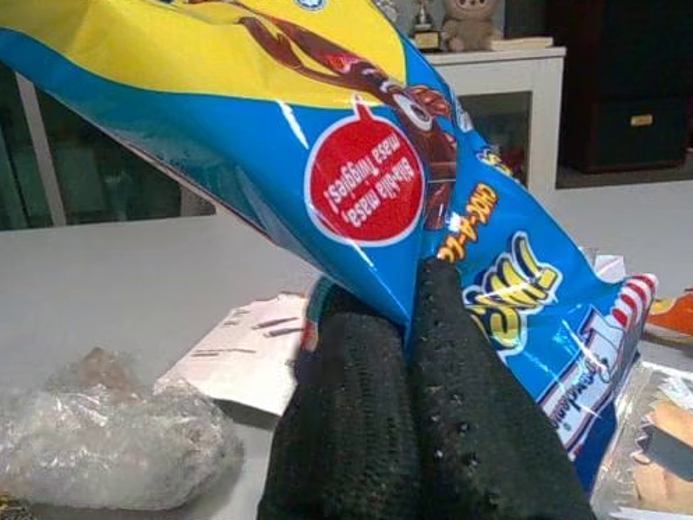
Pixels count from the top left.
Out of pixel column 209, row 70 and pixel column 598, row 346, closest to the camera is pixel column 209, row 70.
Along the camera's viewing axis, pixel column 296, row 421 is 2.7 inches out.
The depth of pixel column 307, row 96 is 3.4 inches.
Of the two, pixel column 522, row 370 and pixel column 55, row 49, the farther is pixel column 522, row 370.
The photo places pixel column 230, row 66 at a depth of 3.1 inches.
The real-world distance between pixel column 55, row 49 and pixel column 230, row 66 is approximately 0.9 inches.
